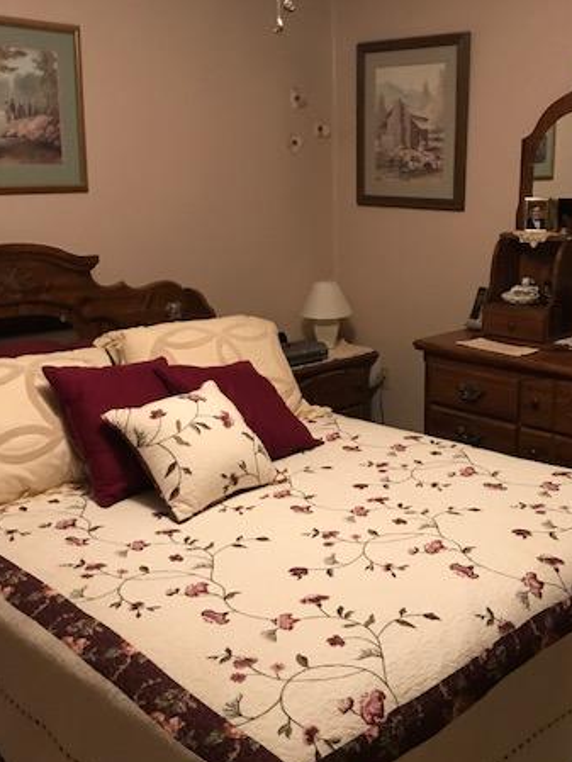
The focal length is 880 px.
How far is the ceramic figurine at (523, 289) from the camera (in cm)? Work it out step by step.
Opposite edges: (501, 294), (540, 294)
Real size ≈ 15.7 cm
Apparent size = 540 - 501 = 39 px
Distance from the camera = focal length × real size / apparent size = 880 × 15.7 / 39 = 354.3 cm
